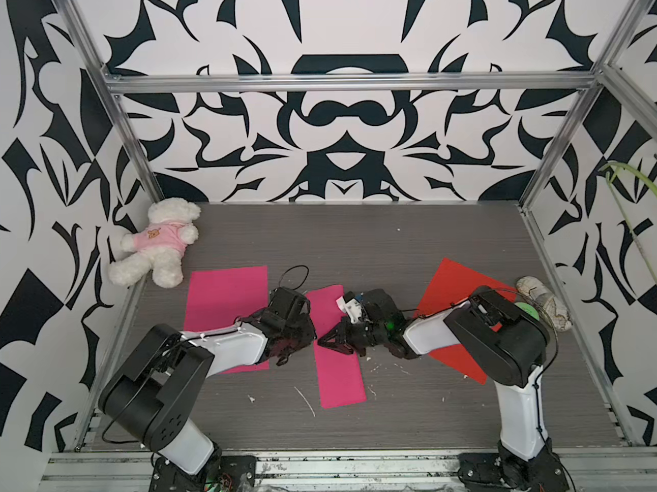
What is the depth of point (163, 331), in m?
0.50
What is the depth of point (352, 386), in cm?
86.8
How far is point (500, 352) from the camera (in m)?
0.53
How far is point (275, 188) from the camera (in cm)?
123.3
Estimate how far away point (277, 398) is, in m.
0.86
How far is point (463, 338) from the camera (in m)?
0.56
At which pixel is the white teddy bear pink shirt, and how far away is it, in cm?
(159, 250), 101.5 cm
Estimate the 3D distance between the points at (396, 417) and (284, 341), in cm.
31.5
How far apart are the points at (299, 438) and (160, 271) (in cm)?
50.8
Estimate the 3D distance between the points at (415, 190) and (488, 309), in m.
0.70
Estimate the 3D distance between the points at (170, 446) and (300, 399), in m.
0.41
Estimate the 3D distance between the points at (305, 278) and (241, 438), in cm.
36.0
